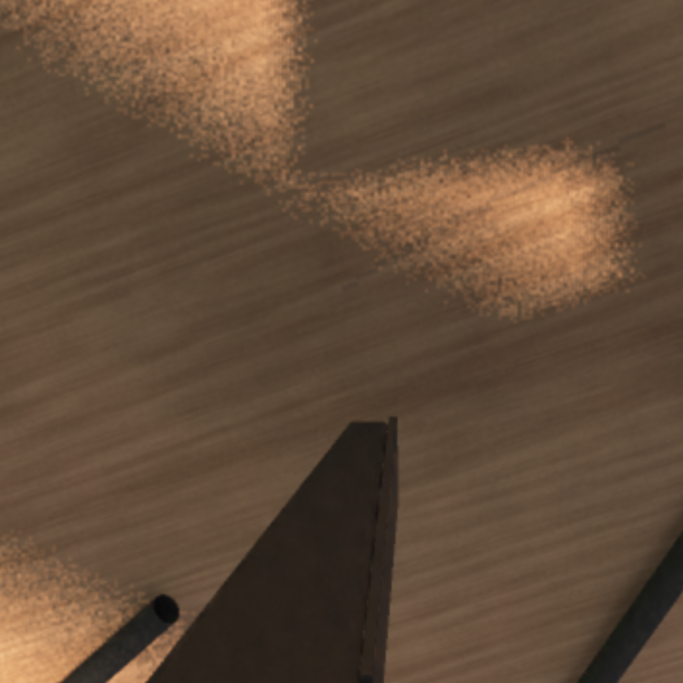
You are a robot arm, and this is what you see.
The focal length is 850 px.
Prompt: Compared with the jaws, is the spot at pixel (x=249, y=427) on the left or the right? Reply in plain English.
Response: The answer is left.

Prompt: How far must the end effector move forward until its tips are level with the spot at pixel (x=26, y=87)? Reply in plain English.
Response: About 1.2 centimeters.

Prompt: How big is the sideways gap from the hand to the spot at pixel (x=4, y=616), and which way? Reply in plain English.
Response: Roughly 7.8 centimeters left for the spot at pixel (x=4, y=616).

Prompt: With depth held fixed, what translation aligns the gripper with the spot at pixel (x=26, y=87)? Reply in plain English.
Response: Translate 6.3 centimeters left and 4.2 centimeters up.

Prompt: How big a vertical shift, in the end effector's frame, aims the gripper at the spot at pixel (x=4, y=616)? Reply in plain English.
Response: Moving 3.3 centimeters down aligns it.

Prompt: What's the approach-axis offset to the spot at pixel (x=249, y=427) from the fingertips? Reply in plain English.
Response: 1.2 centimeters more.

